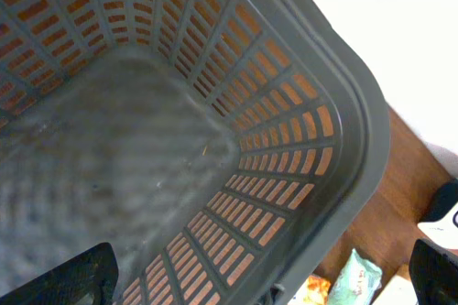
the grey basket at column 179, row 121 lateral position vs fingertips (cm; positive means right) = -12
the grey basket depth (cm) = 42
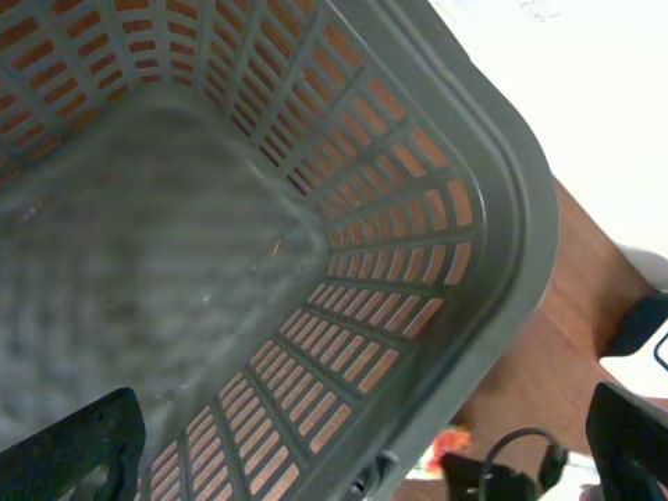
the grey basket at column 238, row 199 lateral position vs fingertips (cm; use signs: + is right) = -12
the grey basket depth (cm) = 42
